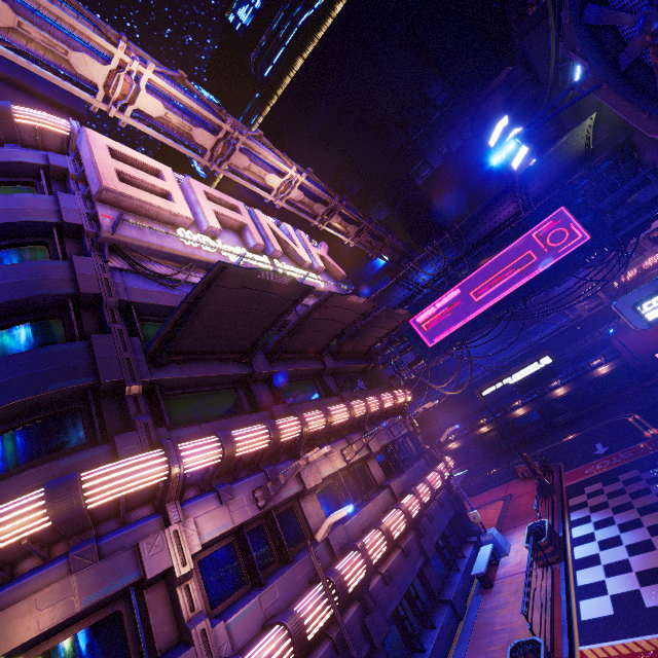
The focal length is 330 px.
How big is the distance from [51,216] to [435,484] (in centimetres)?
1918

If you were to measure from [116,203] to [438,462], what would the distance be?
19.7 meters

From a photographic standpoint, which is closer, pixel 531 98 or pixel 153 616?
pixel 153 616

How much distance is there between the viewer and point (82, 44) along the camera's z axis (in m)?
12.6

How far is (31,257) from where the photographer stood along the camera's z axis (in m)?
10.5

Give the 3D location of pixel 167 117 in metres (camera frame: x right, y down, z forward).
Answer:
(-7.46, -9.73, 15.15)

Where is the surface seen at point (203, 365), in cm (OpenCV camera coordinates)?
(-440, 128, 1150)

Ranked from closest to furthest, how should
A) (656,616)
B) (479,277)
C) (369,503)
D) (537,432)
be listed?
(656,616) < (369,503) < (479,277) < (537,432)

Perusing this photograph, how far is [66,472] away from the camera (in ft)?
23.9

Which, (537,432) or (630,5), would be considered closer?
(630,5)

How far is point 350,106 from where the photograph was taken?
71.3 meters

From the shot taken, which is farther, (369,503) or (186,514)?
(369,503)

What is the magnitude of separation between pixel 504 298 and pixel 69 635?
25.1 metres

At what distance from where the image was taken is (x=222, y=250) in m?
13.9

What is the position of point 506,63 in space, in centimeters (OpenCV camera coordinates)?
(3551, -5321, 6588)

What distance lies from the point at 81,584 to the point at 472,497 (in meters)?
29.3

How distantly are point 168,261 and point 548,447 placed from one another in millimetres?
35418

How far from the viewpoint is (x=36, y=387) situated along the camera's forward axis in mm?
7988

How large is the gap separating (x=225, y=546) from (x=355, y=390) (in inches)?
454

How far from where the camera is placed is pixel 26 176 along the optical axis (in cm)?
1176

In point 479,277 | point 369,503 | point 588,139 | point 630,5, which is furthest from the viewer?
point 479,277

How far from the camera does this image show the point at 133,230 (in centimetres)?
1146

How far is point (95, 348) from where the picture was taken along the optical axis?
8930mm
